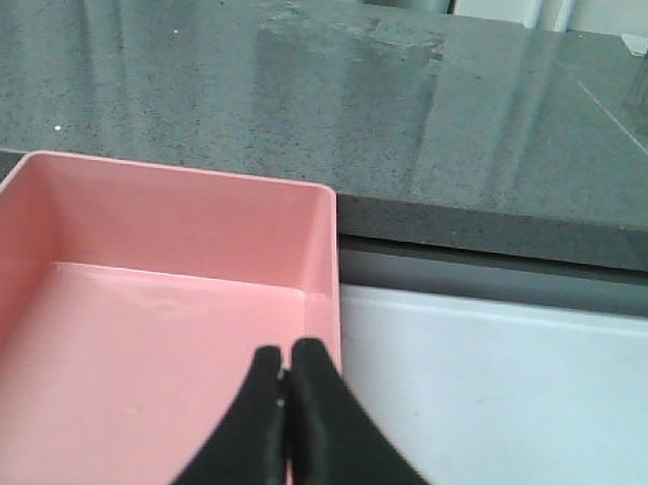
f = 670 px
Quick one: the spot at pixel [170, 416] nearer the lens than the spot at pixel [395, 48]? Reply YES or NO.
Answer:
YES.
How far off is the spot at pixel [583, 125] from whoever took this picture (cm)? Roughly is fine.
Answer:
~78 centimeters.
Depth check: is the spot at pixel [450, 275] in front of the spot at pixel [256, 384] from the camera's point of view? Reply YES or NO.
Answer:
NO.
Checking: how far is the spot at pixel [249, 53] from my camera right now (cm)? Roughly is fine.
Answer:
~81 centimeters.
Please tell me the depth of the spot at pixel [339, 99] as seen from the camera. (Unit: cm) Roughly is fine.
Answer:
~73 centimeters.
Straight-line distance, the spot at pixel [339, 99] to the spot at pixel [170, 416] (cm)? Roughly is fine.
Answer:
~41 centimeters.
